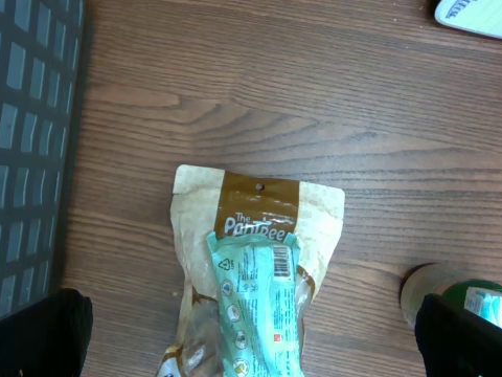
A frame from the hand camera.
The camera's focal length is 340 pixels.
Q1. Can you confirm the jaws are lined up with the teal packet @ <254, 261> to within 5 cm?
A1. No

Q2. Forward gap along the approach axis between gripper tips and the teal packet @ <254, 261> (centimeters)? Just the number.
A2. 14.3

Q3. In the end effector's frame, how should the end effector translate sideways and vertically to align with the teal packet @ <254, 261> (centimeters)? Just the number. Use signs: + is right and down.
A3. (0.4, 9.5)

